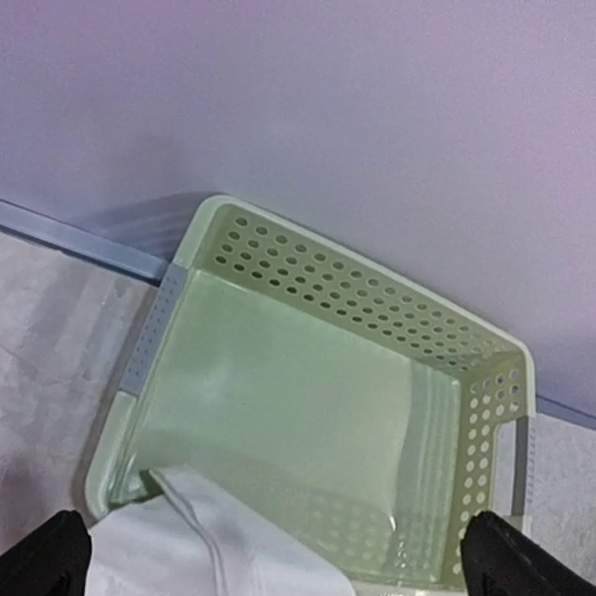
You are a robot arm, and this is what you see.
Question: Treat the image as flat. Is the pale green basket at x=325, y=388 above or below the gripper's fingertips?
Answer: Above

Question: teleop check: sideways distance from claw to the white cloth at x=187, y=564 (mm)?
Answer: 43 mm left

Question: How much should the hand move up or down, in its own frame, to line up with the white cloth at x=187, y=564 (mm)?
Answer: 106 mm down

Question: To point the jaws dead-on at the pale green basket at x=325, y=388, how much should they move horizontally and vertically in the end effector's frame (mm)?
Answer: 39 mm right / 113 mm down

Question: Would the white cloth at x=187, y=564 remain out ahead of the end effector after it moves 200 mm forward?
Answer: No

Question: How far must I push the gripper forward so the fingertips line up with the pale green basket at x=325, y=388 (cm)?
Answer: About 22.8 cm

